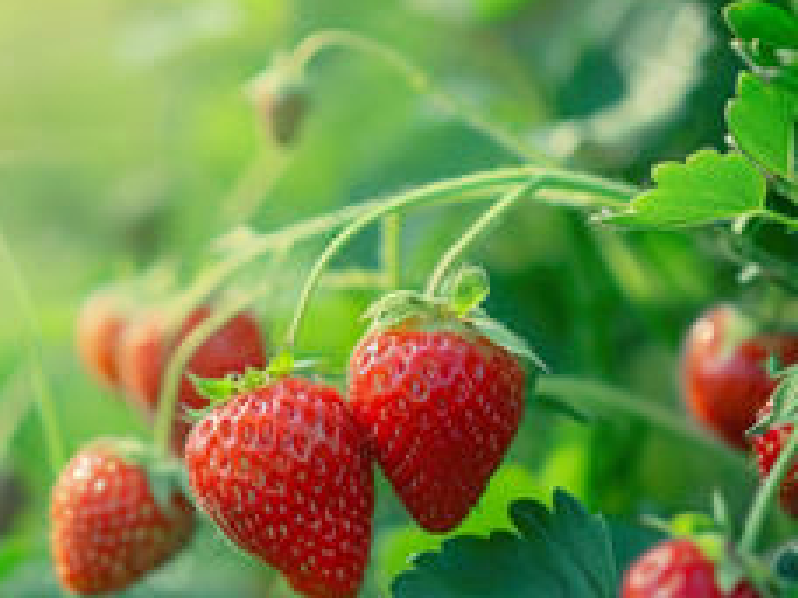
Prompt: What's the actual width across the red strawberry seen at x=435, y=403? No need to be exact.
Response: The span of the red strawberry seen at x=435, y=403 from edge to edge is 1 in.

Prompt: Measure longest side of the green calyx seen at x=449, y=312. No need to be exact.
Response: Measured end to end, the green calyx seen at x=449, y=312 is approximately 1 in.

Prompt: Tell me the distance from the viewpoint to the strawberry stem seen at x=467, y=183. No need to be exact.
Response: The distance from the camera to the strawberry stem seen at x=467, y=183 is 14 in.

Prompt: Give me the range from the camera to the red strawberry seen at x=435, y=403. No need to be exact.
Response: The red strawberry seen at x=435, y=403 is at a depth of 13 in.

